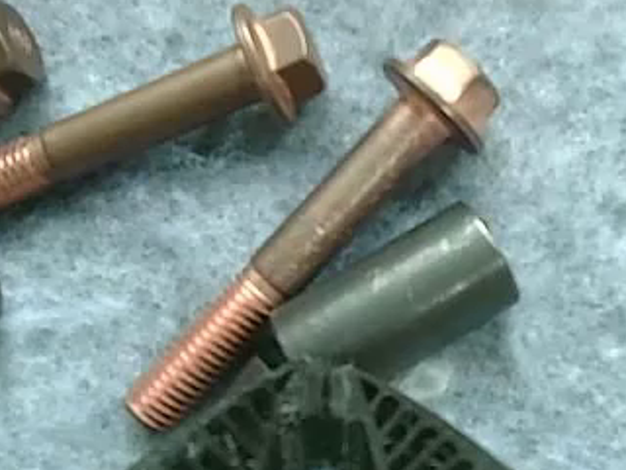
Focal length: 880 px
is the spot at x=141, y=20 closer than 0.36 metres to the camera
yes
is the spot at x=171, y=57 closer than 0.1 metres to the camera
no
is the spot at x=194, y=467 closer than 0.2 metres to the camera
yes
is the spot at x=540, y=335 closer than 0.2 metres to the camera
yes
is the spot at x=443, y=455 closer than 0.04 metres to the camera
no
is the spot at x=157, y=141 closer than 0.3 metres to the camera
yes
